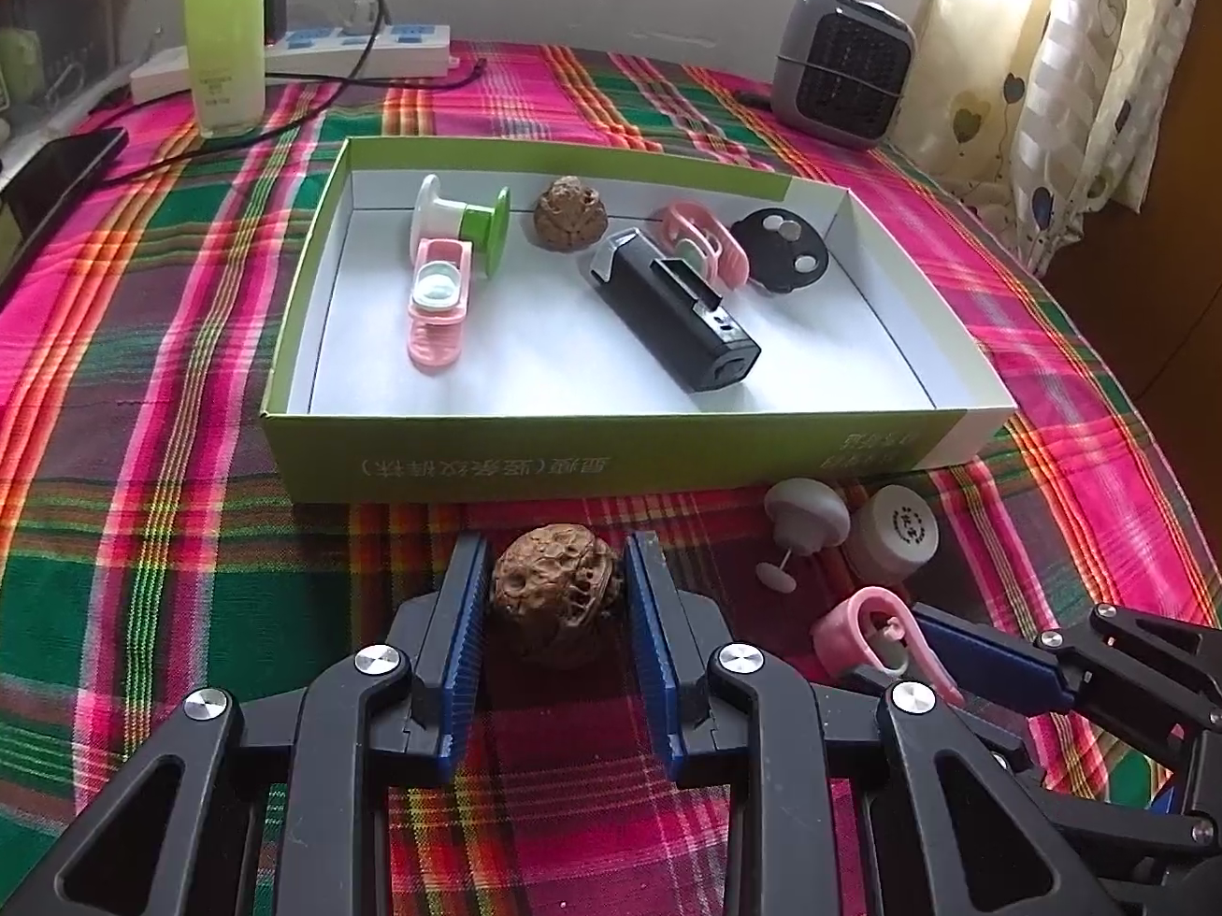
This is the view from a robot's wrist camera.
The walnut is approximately 2.4 cm in width.
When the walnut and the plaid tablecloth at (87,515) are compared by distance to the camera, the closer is the walnut.
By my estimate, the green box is 14.3 cm from the camera.
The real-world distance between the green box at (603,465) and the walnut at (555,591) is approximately 4.5 cm.
